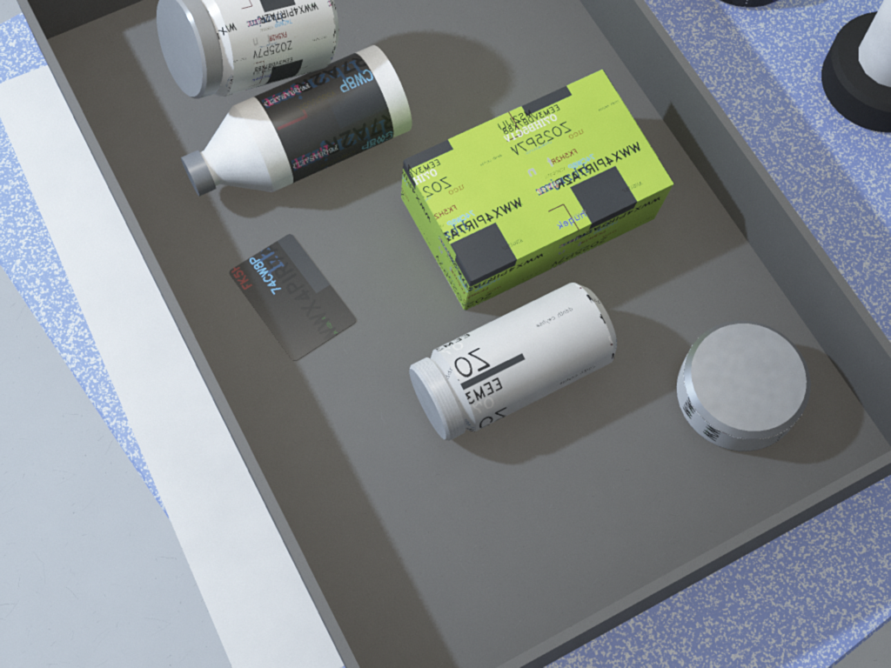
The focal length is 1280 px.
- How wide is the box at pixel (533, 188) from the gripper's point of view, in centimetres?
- 11.1 cm.
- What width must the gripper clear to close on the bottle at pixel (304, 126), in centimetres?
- 6.6 cm.
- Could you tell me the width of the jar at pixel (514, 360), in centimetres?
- 5.9 cm.
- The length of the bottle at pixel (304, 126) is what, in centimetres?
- 16.2 cm.
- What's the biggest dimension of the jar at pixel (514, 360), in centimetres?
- 13.8 cm.
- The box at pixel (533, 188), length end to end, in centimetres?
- 16.8 cm.
